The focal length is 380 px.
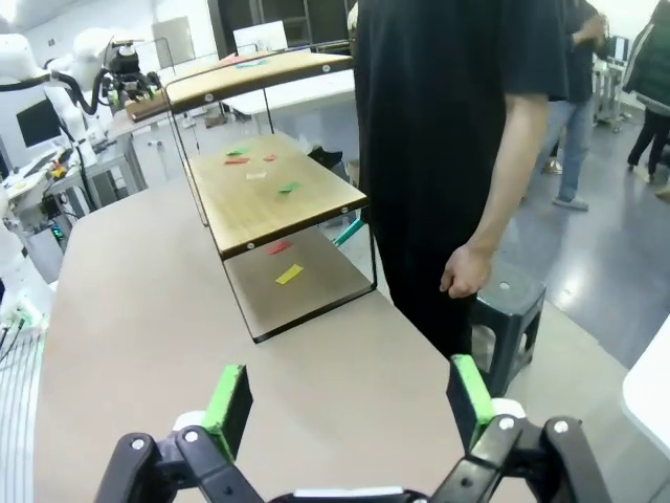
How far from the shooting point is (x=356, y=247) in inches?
89.31

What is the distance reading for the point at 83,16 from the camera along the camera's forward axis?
13.732 ft

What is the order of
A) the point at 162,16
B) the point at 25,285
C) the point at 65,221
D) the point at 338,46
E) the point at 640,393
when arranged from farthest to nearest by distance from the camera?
the point at 338,46
the point at 162,16
the point at 65,221
the point at 25,285
the point at 640,393

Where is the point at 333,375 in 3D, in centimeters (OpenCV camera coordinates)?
(-0.2, 14.6, 47.1)

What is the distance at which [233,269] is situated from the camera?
684mm

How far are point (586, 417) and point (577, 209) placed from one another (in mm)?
1775

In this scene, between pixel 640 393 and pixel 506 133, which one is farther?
pixel 506 133

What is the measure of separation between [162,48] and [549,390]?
6936 mm

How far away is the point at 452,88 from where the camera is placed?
0.499 m

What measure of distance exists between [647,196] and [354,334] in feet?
10.843

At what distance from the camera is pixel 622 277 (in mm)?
1744

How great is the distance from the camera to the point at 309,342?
0.523 metres

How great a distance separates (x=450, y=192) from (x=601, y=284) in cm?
173.2

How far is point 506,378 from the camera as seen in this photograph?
1.192 metres

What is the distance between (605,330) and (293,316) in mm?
1680

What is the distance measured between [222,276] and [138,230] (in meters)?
0.371

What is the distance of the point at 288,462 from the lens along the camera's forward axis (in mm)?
379

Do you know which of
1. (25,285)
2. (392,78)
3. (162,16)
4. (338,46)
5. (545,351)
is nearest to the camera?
(392,78)

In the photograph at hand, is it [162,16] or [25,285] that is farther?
[162,16]

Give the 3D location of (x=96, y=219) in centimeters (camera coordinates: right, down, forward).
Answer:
(-72.2, -13.0, 98.1)

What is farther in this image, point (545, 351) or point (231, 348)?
point (545, 351)

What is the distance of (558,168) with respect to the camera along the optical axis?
277.8 cm

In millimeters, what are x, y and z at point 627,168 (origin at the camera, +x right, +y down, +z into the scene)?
(2858, -919, 2808)
